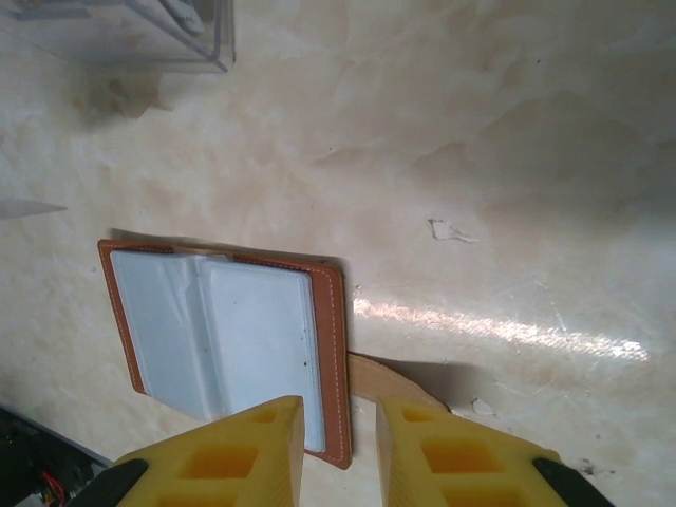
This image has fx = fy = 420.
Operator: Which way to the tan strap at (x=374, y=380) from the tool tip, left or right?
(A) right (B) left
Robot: A
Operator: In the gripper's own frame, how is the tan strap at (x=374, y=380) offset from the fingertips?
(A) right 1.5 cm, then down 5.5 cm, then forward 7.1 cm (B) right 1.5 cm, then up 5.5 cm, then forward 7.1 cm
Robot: A
